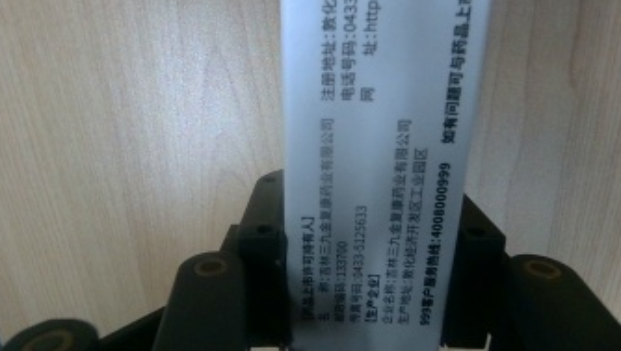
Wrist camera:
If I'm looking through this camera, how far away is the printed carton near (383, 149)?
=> 0.053 meters
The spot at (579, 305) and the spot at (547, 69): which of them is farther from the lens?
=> the spot at (547, 69)
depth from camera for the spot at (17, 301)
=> 0.189 meters
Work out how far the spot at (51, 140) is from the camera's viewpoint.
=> 0.161 meters
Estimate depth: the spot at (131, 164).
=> 0.163 meters
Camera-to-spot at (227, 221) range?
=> 0.170 meters
